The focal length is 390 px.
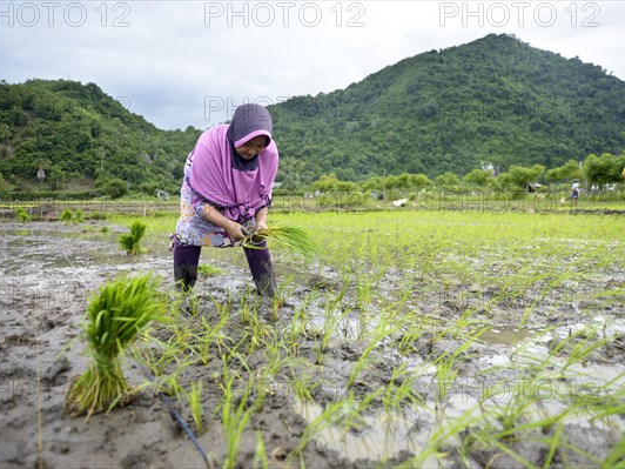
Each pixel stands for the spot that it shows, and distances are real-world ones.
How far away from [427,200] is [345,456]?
2656cm

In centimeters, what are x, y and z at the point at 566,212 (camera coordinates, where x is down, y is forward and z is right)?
(-76, 1333, 870)

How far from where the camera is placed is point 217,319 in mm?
2637

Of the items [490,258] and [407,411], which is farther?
[490,258]

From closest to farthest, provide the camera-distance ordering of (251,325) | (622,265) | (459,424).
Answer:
(459,424) < (251,325) < (622,265)

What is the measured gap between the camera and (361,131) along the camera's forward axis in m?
70.1

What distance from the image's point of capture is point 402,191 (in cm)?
3695

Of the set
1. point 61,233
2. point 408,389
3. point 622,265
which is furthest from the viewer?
point 61,233

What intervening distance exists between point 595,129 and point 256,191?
78552mm

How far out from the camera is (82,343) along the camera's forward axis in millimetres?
2213

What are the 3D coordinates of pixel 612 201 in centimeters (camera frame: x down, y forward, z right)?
(-166, 1959, 1511)

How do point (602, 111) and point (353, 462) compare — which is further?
point (602, 111)

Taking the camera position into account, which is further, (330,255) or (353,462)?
(330,255)

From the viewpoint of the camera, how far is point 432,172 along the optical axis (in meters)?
60.3

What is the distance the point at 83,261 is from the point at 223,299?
10.0 ft

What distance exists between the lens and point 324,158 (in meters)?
61.4

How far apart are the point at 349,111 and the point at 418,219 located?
72.0 metres

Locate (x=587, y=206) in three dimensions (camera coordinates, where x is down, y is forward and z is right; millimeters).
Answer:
(-1198, 16539, 11699)

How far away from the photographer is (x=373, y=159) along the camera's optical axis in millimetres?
62771

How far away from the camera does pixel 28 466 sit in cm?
115

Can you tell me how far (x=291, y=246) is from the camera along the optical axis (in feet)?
9.99

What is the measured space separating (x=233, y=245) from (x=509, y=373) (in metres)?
2.21

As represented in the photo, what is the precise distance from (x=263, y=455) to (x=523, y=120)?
7659 centimetres
